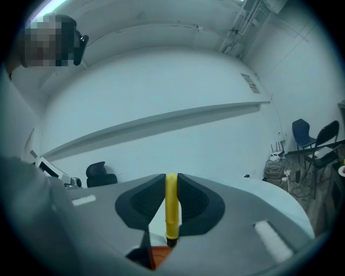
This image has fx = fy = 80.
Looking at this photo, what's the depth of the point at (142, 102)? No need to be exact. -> About 33 in.
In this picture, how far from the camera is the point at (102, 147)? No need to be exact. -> About 33 in.
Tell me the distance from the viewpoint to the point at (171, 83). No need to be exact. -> About 37 in.
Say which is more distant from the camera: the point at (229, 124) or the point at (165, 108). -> The point at (229, 124).
